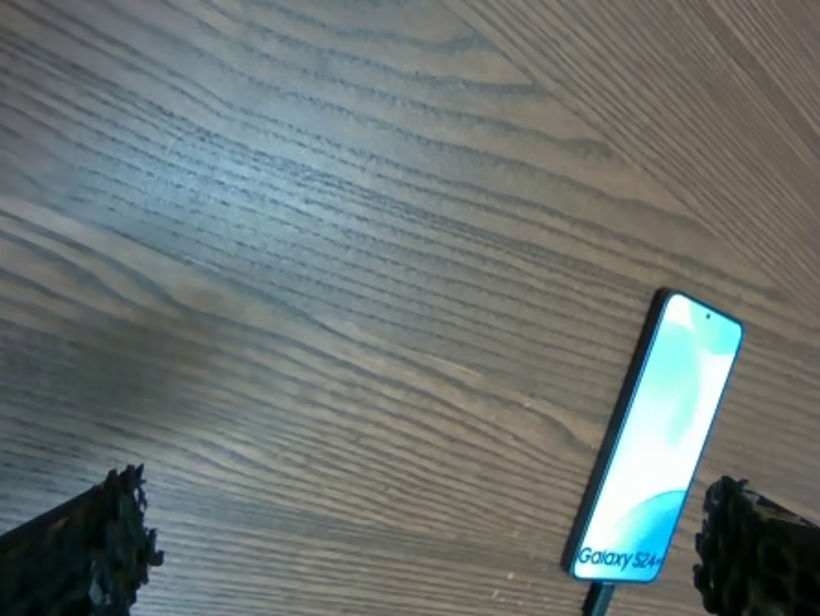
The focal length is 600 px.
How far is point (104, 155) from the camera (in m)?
0.172
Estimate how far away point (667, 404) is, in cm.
31.6
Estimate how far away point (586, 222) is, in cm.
27.4
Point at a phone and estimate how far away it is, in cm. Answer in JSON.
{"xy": [690, 345], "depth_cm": 31.5}
